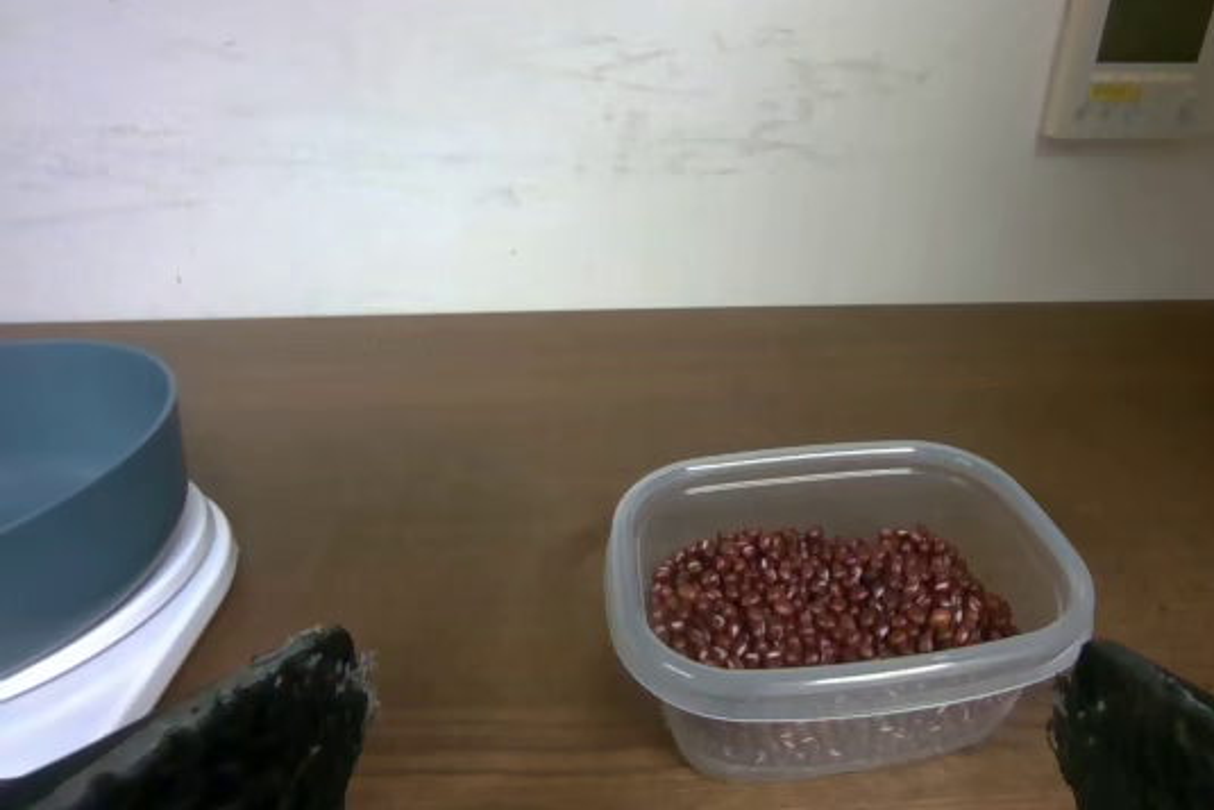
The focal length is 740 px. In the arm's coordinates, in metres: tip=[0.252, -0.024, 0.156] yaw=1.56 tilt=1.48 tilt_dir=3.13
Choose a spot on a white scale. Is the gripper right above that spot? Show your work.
White scale: at (78, 695)
Going straight down, the gripper lands: below the image
Error right in the image ≈ -0.228 m
Error up in the image ≈ 0.107 m
Image right, in the arm's axes = (cos(yaw), sin(yaw)) = (cos(1.56), sin(1.56)) = (0.011, 1.000)
Image up, in the arm's axes = (-sin(yaw), cos(yaw)) = (-1.000, 0.011)
Move = error right × image right + error up × image up = -0.228 × (0.011, 1.000) + 0.107 × (-1.000, 0.011) = (-0.110, -0.227) m
New position = tip + move = (0.252, -0.024) + (-0.110, -0.227) = (0.142, -0.251) m
Distance to move = √((-0.110)² + (-0.227)²) = 0.252 m
Lined up (within 0.02 m)? 0.252 ≥ 0.02, so no
